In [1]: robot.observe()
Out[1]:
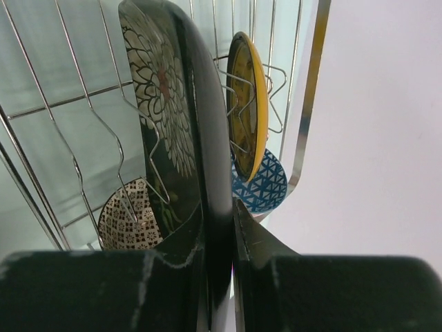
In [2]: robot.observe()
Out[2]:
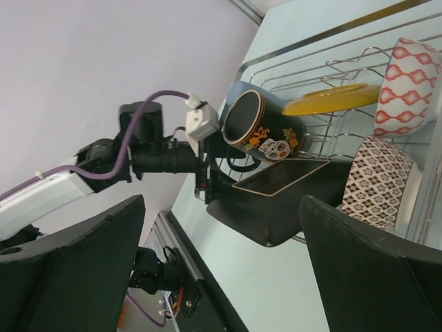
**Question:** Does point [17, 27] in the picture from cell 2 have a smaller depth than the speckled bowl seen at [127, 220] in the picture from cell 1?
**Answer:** no

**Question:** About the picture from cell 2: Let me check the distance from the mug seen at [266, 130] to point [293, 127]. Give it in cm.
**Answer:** 5.3

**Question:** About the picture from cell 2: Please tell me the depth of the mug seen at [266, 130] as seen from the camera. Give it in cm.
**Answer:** 41.7

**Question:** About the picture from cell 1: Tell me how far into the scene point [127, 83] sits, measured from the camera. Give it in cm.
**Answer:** 25.9

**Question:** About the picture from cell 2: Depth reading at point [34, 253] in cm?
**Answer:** 7.4

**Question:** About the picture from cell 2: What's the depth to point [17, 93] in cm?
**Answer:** 70.0

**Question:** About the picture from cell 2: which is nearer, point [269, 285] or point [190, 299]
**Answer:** point [269, 285]

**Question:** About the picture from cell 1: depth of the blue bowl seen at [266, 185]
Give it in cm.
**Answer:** 33.7

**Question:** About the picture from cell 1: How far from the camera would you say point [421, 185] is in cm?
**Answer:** 40.0

